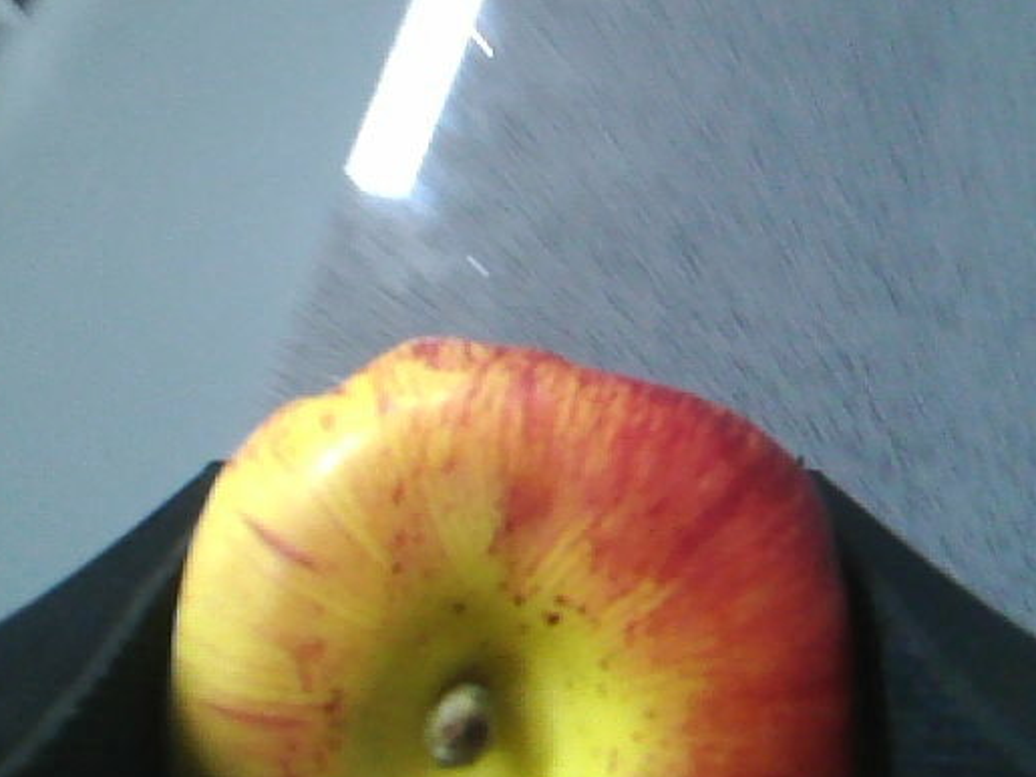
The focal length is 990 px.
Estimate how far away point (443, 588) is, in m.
0.085
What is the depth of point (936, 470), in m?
0.411
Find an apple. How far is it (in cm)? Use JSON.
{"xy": [491, 572], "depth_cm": 8.5}
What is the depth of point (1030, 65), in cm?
53.5
